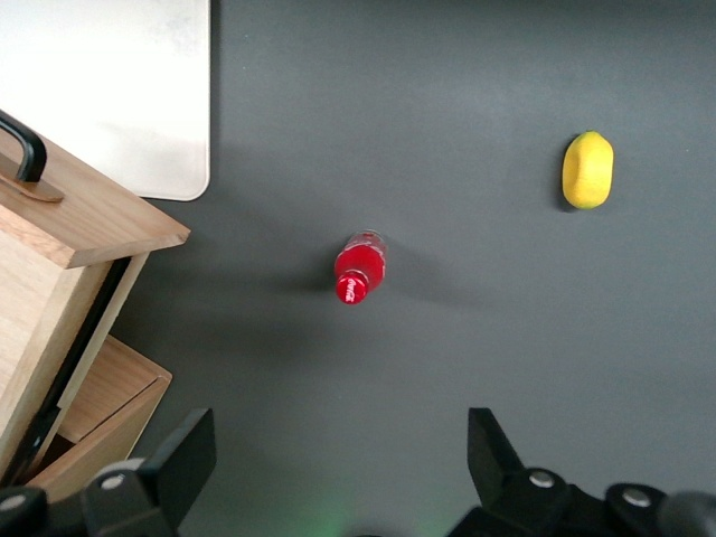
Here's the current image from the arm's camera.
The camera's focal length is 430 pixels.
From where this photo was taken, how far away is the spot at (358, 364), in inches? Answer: 23.4 in
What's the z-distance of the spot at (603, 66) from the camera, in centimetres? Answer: 48.3 cm
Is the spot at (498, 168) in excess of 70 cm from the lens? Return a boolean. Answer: false
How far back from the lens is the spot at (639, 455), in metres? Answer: 0.589 m
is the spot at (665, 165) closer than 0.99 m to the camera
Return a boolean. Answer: true
